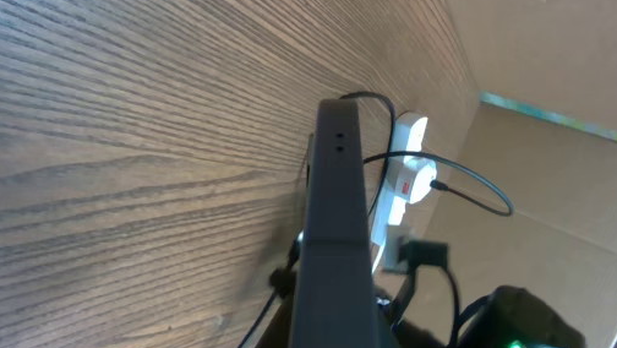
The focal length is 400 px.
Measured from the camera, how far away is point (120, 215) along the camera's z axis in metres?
0.22

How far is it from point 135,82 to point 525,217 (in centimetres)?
89.6

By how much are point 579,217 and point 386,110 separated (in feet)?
2.02

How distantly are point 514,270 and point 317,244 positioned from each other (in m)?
0.94

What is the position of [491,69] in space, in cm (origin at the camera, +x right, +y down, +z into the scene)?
(32.3, -18.5, 69.6)

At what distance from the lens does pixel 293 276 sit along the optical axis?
1.144 ft

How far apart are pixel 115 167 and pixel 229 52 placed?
0.09 metres

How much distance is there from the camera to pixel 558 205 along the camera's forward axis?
2.772 feet

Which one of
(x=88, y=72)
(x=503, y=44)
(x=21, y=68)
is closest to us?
(x=21, y=68)

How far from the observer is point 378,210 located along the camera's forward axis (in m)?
0.58

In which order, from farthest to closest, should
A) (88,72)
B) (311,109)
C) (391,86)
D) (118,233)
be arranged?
(391,86)
(311,109)
(118,233)
(88,72)

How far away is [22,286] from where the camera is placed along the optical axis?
0.608 ft

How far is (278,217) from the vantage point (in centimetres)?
35.6

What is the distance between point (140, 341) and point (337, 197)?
237 mm

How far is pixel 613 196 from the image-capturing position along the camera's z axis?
80.0 cm

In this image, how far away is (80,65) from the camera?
0.558 ft

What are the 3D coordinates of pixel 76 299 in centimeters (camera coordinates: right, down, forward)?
(-12.5, 6.8, 21.3)

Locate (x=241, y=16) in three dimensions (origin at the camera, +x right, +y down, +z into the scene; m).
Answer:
(-0.039, -0.093, 0.234)

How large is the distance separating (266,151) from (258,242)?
0.09 m

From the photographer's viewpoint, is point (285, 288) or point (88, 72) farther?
point (285, 288)

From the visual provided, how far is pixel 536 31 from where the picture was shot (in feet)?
1.60

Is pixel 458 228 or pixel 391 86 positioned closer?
pixel 391 86

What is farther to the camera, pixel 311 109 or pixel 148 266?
pixel 311 109
